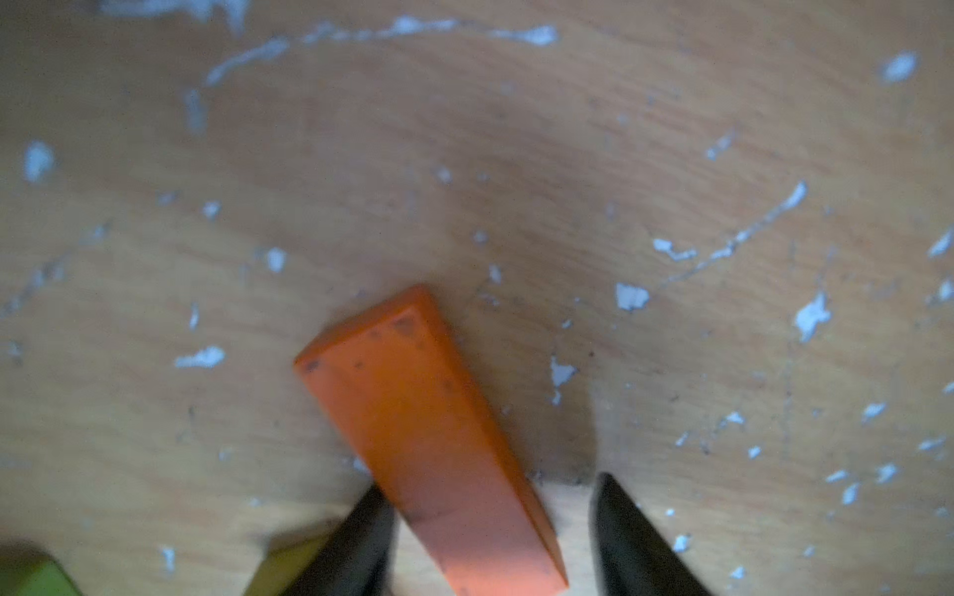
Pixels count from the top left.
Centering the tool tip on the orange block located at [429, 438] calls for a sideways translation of 1.3 cm to the left.
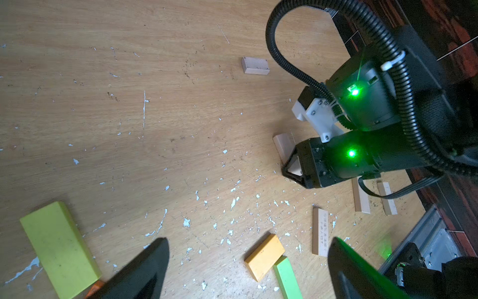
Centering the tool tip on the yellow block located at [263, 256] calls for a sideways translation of 2.8 cm to the right.
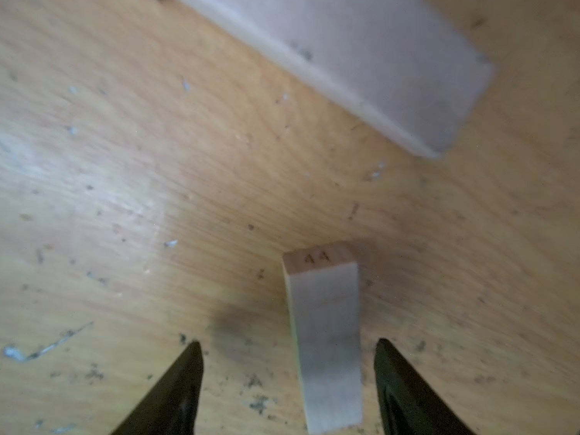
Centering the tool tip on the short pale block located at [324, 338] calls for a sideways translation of 1.5 cm to the right.
